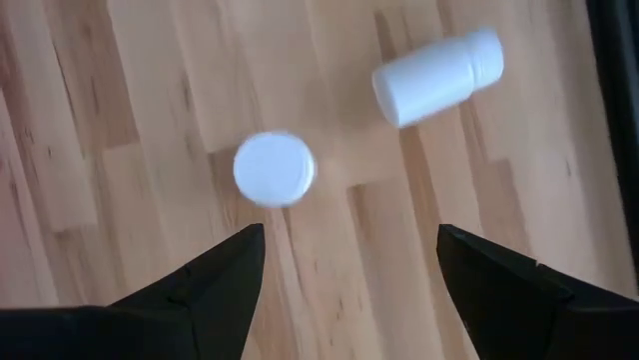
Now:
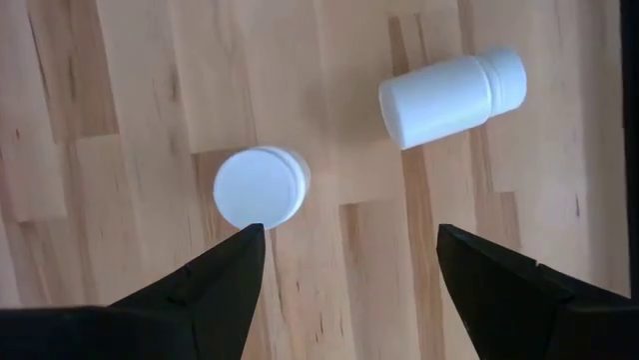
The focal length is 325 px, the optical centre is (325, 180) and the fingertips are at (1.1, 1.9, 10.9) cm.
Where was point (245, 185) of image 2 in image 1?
[262, 165]
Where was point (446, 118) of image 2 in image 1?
[435, 94]
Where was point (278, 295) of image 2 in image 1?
[297, 278]
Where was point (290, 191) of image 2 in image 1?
[301, 170]
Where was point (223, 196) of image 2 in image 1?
[243, 177]
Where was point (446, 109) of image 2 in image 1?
[434, 86]
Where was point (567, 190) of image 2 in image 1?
[557, 154]
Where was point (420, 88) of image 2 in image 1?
[410, 72]
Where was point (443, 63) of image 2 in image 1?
[427, 47]
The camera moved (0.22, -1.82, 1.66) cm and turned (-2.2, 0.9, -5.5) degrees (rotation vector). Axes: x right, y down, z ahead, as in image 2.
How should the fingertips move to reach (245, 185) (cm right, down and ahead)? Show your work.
Same point in image 1: (262, 165)
Lens distortion: small
Corrected for the turn = (262, 165) rotated by (2.2, -0.9, 5.5) degrees = (259, 146)
Parallax in y = 146 - 185 = -39 px
Pixels from centre = 146 - 180 = -34 px
Depth = (focal length · move down - pixels from centre · move ahead) / parallax = (325 · (-1.82) - (-34) · 1.66) / (-39) = (-591.5 - (-56.44)) / (-39) = -535.06 / (-39) = 13.7 cm
Right of the camera = (x - centre x) · depth / focal length = (245 - 325) · 13.7 / 325 = -3.4 cm
Down from the camera = (y - centre y) · depth / focal length = (185 - 180) · 13.7 / 325 = 0.2 cm
From the fingertips = (right, down, depth) - fingertips = (-3.4, 0.2, 13.7) - (1.1, 1.9, 10.9) = (-4.5, -1.7, 2.8) cm
Would the fingertips close on that exact spot? no
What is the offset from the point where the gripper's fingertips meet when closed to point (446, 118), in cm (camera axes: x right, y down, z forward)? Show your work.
Same point in image 1: (435, 94)
Lens distortion: small
Corrected for the turn = (435, 94) rotated by (2.2, -0.9, 5.5) degrees = (439, 92)
Parallax in y = 92 - 118 = -26 px
Pixels from centre = 92 - 180 = -88 px
Depth = (focal length · move down - pixels from centre · move ahead) / parallax = (325 · (-1.82) - (-88) · 1.66) / (-26) = (-591.5 - (-146.08)) / (-26) = -445.42 / (-26) = 17.1 cm
Right of the camera = (x - centre x) · depth / focal length = (446 - 325) · 17.1 / 325 = 6.4 cm
Down from the camera = (y - centre y) · depth / focal length = (118 - 180) · 17.1 / 325 = -3.3 cm
From the fingertips = (right, down, depth) - fingertips = (6.4, -3.3, 17.1) - (1.1, 1.9, 10.9) = (5.3, -5.2, 6.2) cm
Would the fingertips close on that exact spot? no
